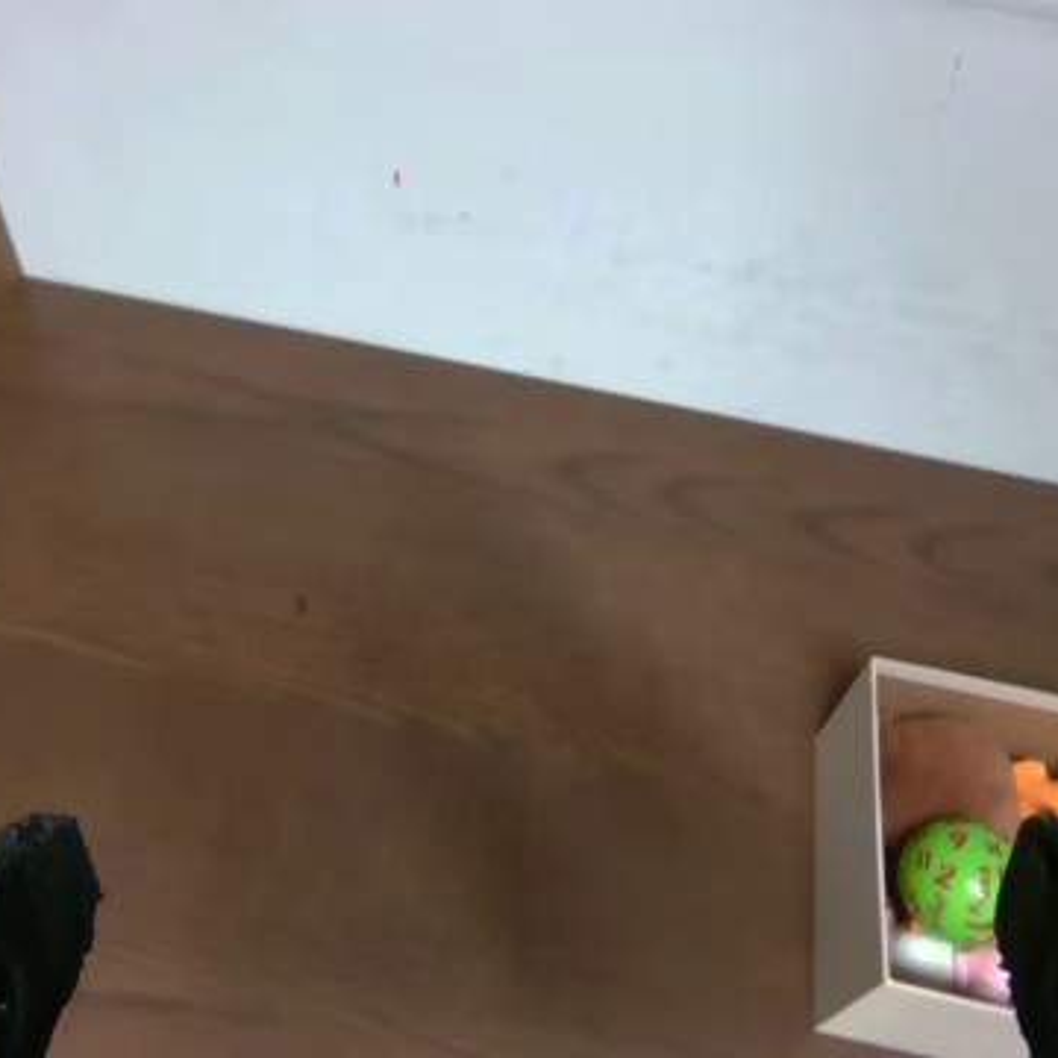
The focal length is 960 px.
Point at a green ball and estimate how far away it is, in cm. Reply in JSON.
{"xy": [956, 853], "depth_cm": 48.9}
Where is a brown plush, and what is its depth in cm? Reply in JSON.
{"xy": [944, 762], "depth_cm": 54.5}
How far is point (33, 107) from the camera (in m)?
0.724
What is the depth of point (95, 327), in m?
0.831
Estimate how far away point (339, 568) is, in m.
0.693
